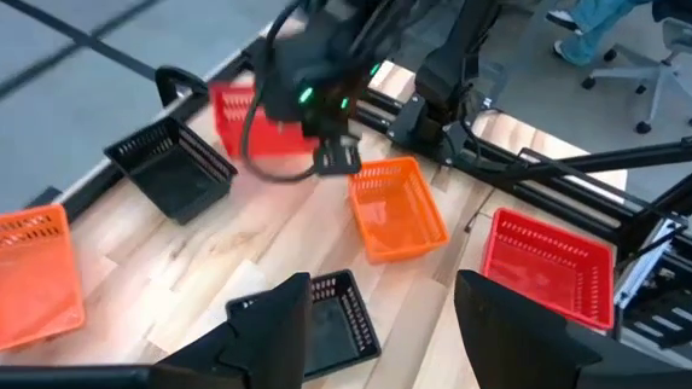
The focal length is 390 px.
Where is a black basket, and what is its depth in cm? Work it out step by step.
Position in the image: (164, 157)
Opposite edges: (144, 192), (199, 138)
Apparent span = √((199 − 144)² + (192 − 138)²) = 77 px
Real span ≈ 11.4 cm
Distance from the camera = focal length × real span / apparent span = 390 × 11.4 / 77 = 57.7 cm
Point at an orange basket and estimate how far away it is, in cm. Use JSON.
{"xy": [19, 297], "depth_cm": 46.0}
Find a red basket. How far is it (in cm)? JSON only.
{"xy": [545, 261], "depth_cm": 53.6}
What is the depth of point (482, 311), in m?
0.087
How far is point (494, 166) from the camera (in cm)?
65.3
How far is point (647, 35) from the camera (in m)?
2.536
